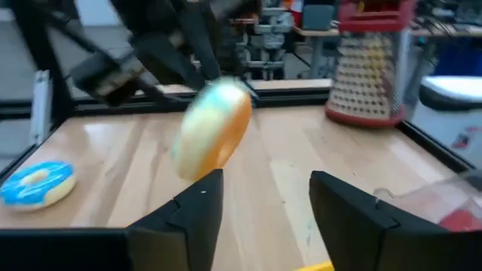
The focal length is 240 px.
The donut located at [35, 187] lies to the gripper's left.
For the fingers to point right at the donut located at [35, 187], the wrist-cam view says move down.
